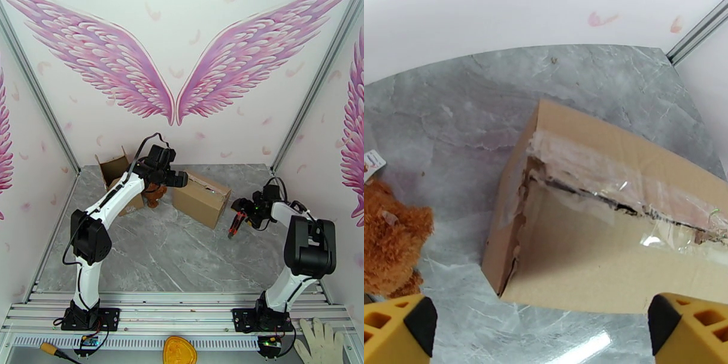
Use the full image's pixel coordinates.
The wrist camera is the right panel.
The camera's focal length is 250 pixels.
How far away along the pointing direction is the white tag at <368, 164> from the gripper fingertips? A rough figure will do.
It's 18 centimetres.

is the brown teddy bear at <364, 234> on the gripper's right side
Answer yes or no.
no

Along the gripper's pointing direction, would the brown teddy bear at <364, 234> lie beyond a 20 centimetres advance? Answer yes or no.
no

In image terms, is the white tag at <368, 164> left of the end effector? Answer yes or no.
yes

